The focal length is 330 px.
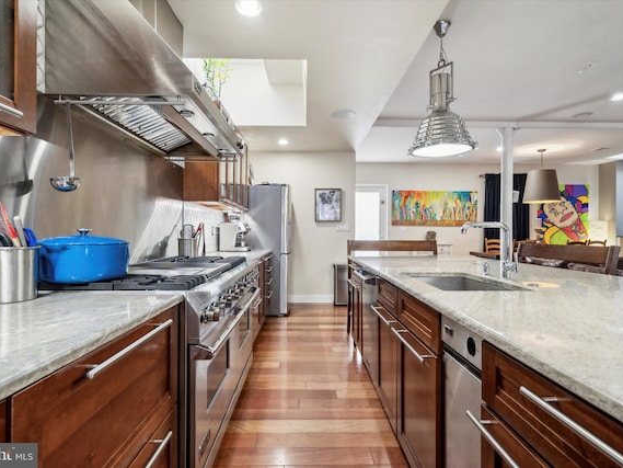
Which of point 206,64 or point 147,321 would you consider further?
point 206,64

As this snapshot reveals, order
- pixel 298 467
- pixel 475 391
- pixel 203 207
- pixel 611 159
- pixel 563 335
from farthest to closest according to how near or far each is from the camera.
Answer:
1. pixel 611 159
2. pixel 203 207
3. pixel 298 467
4. pixel 475 391
5. pixel 563 335

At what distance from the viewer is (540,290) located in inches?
50.5

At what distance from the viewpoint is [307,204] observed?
523cm

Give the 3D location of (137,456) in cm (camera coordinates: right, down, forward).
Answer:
(-45, 58, 86)

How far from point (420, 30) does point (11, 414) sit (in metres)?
2.46

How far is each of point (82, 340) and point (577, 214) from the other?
9071 millimetres

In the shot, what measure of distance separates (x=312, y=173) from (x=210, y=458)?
4301 mm

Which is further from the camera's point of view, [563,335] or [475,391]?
[475,391]

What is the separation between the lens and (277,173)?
17.2 feet

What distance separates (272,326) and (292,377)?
1426 millimetres

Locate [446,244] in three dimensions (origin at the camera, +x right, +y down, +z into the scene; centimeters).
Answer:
(287, 23, 701)

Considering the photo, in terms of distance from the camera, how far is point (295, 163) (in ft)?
17.1

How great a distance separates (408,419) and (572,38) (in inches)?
121

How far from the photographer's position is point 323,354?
2912 mm

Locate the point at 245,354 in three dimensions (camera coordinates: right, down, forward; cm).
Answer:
(-44, 81, 222)

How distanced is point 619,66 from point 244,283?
3850 millimetres

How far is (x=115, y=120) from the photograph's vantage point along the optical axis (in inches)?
65.4

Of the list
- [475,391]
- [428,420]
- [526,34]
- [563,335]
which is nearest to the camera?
[563,335]

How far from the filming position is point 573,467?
542 mm

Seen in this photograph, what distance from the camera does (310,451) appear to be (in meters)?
1.65

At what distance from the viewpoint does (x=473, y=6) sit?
7.19 feet
